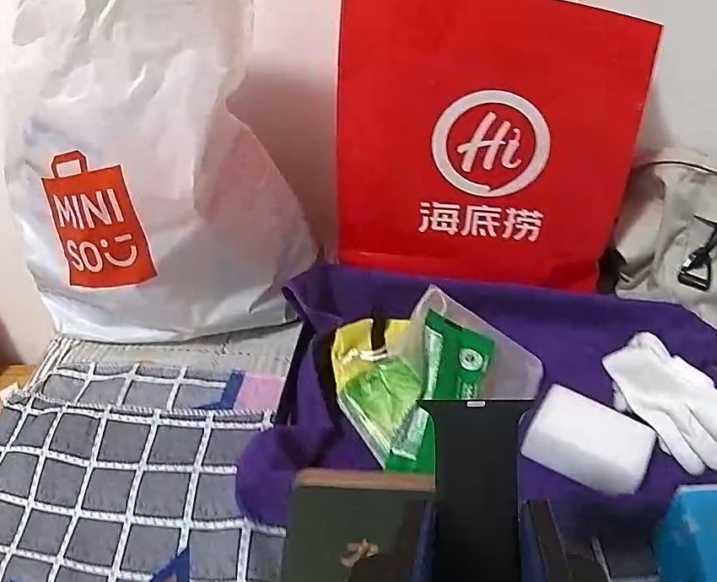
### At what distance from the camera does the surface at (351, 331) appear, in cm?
37.3 cm.

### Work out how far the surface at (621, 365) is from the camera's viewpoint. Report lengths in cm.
33.5 cm.

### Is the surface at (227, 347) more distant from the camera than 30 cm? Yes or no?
Yes.

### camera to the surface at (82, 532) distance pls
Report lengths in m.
0.275 m.

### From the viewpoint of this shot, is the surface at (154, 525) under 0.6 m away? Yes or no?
Yes.

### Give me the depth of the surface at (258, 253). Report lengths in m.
0.386 m.

